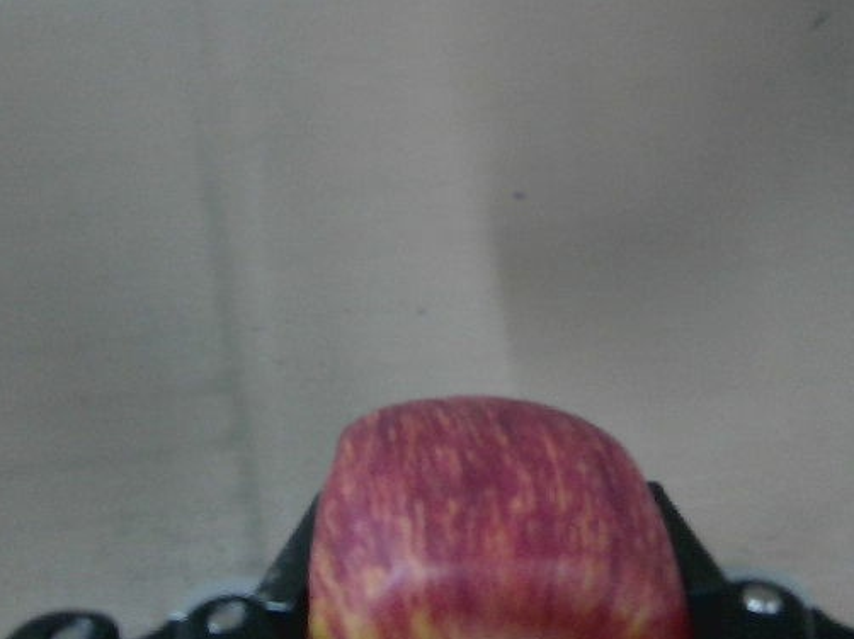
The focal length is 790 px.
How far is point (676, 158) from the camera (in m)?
0.245
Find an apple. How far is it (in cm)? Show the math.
Location: (487, 524)
Endpoints: (315, 523), (662, 523)
Size in pixels = 662 − 315 = 347 px
True size ≈ 5.5 cm
Distance = focal length × true size ÷ size in pixels = 790 × 5.5 ÷ 347 = 12.5 cm
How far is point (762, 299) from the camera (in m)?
0.247
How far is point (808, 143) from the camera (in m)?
0.243
